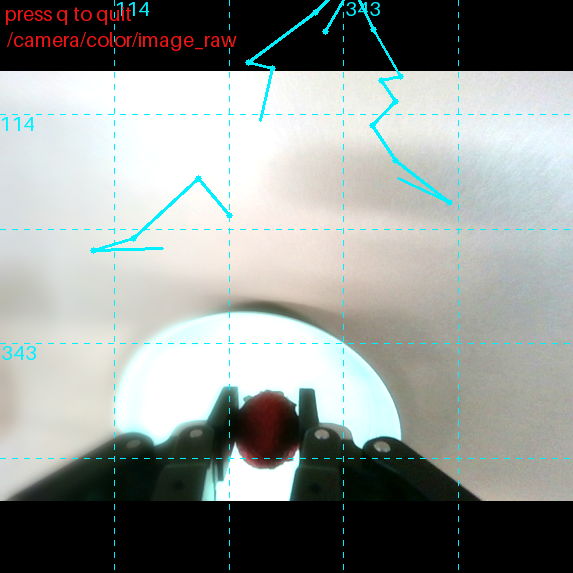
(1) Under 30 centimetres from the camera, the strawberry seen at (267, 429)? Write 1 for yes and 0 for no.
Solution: 1
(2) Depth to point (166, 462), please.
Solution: ~10.8 centimetres
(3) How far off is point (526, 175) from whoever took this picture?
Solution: ~18.9 centimetres
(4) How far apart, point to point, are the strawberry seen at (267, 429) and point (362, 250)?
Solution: ~12.2 centimetres
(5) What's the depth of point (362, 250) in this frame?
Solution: ~21.2 centimetres
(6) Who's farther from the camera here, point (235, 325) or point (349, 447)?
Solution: Point (235, 325)
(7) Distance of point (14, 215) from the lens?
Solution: ~22.5 centimetres
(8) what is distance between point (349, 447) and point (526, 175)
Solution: ~17.5 centimetres
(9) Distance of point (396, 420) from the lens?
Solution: ~22.7 centimetres
